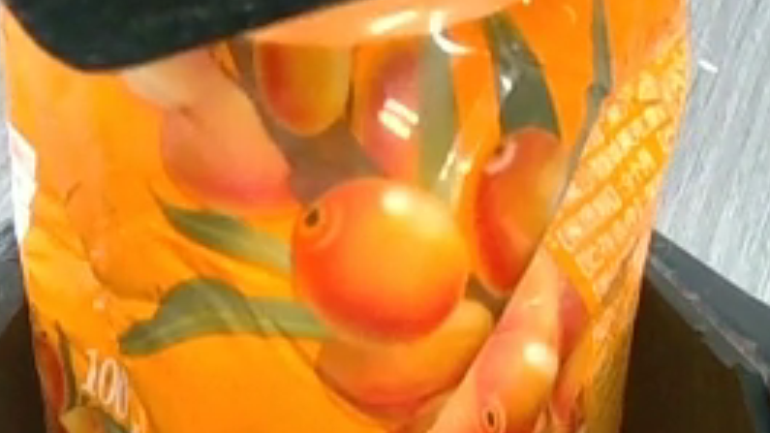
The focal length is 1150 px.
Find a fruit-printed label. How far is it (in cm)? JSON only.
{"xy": [332, 277], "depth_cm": 8.0}
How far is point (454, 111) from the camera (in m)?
0.079
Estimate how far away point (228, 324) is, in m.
0.083
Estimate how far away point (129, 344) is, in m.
0.087
